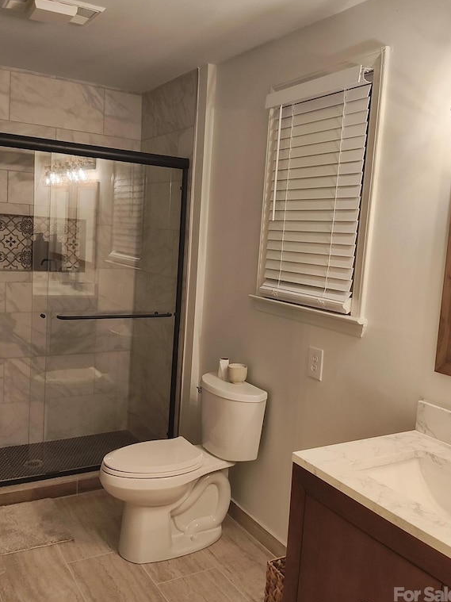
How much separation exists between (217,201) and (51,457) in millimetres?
1744

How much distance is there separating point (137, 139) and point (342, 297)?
2249 mm

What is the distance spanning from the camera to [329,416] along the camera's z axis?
242 centimetres

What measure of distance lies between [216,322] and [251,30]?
149 centimetres

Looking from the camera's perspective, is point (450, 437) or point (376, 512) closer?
point (376, 512)

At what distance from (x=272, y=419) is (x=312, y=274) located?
779 mm

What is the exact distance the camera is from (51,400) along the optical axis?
10.8 ft

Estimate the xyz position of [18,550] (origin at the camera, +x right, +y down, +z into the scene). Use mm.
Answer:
(-952, 1145, 2646)

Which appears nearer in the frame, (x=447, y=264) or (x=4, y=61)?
(x=447, y=264)

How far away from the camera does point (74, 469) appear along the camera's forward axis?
3311mm

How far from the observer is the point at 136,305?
3.45 meters

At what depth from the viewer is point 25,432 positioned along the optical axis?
3629mm

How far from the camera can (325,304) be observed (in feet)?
7.71

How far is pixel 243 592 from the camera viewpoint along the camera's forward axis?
2.45m

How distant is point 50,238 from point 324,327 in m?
1.60

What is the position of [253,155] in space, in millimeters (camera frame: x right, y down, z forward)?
(138, -727, 2853)

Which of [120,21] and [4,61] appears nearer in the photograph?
[120,21]

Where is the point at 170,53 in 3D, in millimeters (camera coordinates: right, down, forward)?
(-290, -1291, 2980)

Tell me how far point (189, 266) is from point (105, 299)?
0.52 metres

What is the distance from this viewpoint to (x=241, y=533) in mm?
2926

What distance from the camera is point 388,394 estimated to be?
2130mm

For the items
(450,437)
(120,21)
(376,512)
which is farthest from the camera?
(120,21)

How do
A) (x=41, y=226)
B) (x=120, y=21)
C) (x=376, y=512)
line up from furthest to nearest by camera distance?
(x=41, y=226) → (x=120, y=21) → (x=376, y=512)
